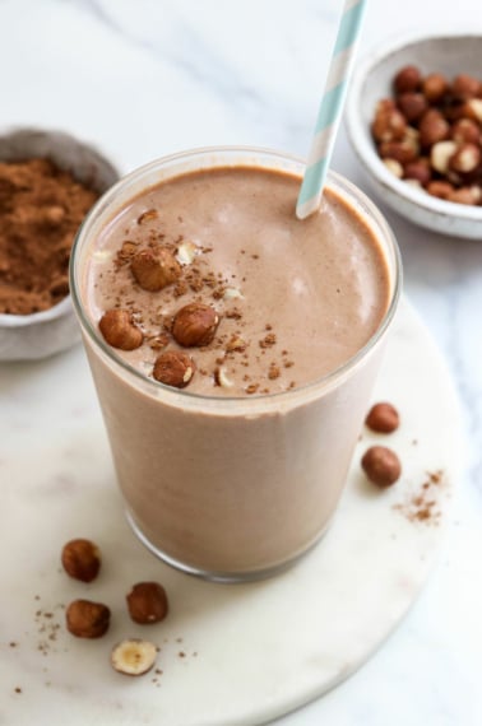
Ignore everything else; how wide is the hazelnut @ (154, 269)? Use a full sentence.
The hazelnut @ (154, 269) measures 1.3 cm across.
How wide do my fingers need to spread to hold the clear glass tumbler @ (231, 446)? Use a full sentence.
The breadth of the clear glass tumbler @ (231, 446) is about 7.1 cm.
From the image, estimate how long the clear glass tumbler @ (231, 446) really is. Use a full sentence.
The longest side of the clear glass tumbler @ (231, 446) is approximately 12.0 cm.
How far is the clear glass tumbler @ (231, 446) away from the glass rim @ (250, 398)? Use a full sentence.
The clear glass tumbler @ (231, 446) and the glass rim @ (250, 398) sit about 2.4 cm from each other.
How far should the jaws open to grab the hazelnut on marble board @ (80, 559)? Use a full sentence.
Width-wise, the hazelnut on marble board @ (80, 559) comes in at 1.3 cm.
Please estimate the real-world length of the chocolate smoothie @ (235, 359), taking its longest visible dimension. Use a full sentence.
In the real world, the longest dimension of the chocolate smoothie @ (235, 359) is about 11.2 cm.
